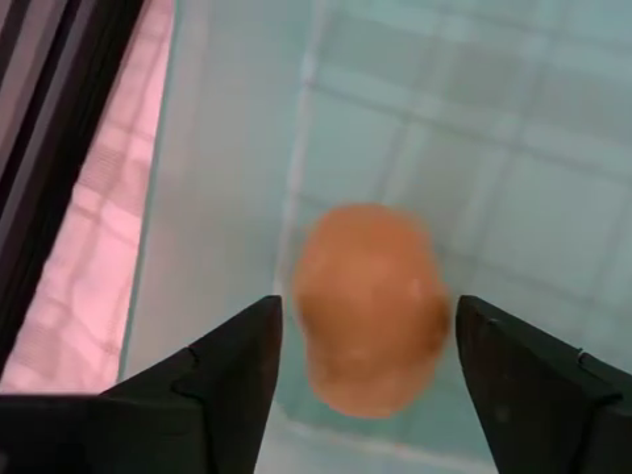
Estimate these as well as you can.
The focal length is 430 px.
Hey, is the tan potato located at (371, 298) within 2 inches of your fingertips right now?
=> yes
